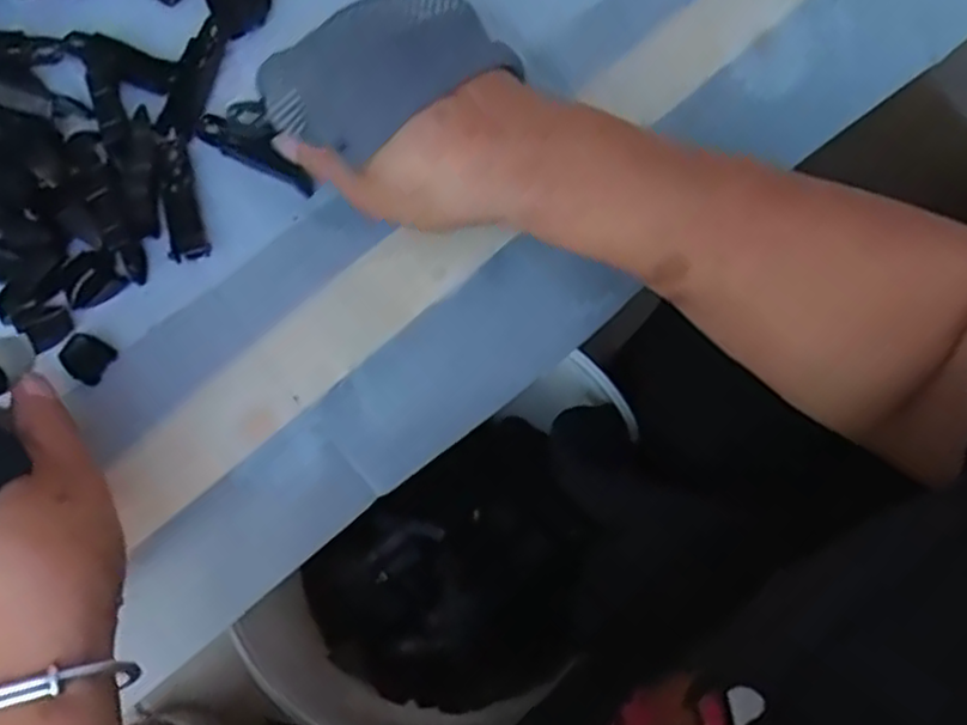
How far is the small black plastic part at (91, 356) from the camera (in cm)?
35.2
